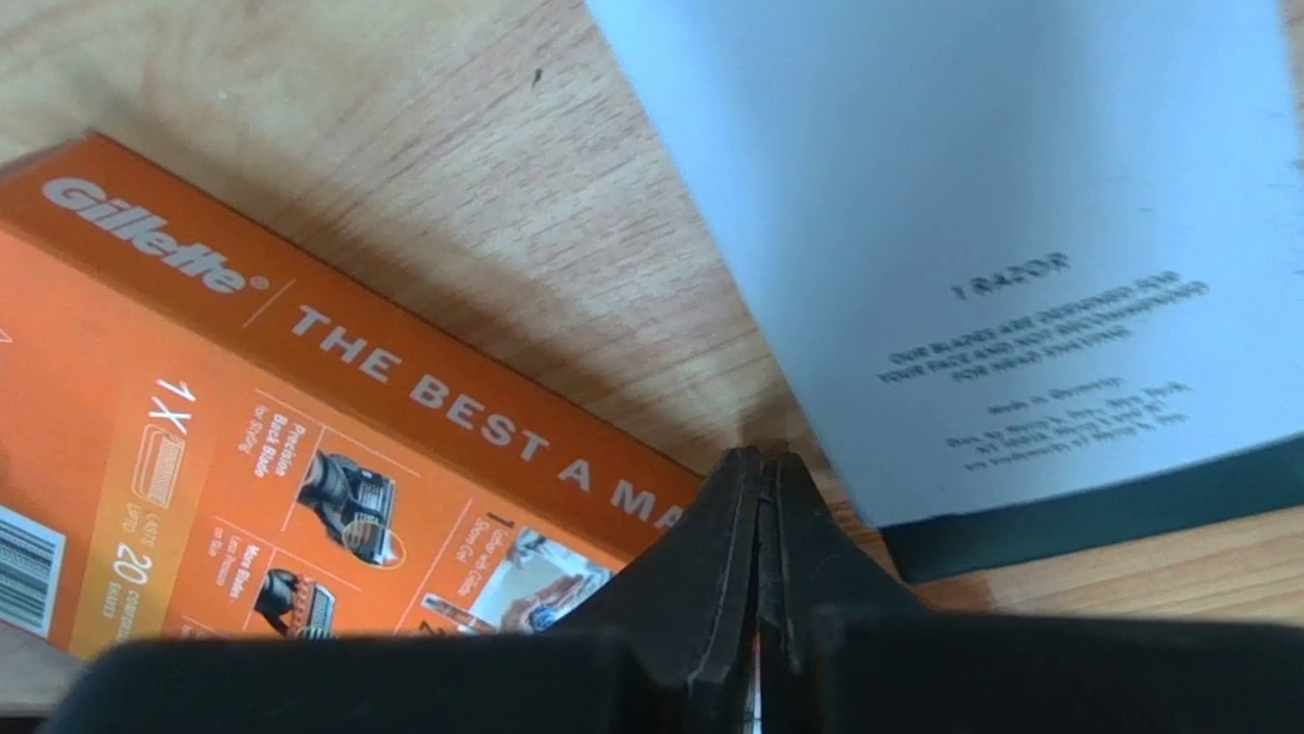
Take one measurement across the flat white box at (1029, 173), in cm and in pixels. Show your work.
Actual size ≈ 5.5 cm
Opposite edges: (709, 226), (1297, 129)
Size in pixels = √((1297 - 709)² + (226 - 129)²) = 596 px
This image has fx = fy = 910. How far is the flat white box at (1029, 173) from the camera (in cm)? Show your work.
Distance from the camera = focal length · actual size / size in pixels = 910 · 5.5 / 596 = 8.4 cm
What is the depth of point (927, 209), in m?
0.09
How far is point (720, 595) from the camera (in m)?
0.09
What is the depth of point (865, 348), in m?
0.10
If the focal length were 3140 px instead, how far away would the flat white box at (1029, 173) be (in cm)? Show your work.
Distance from the camera = focal length · actual size / size in pixels = 3140 · 5.5 / 596 = 29.0 cm
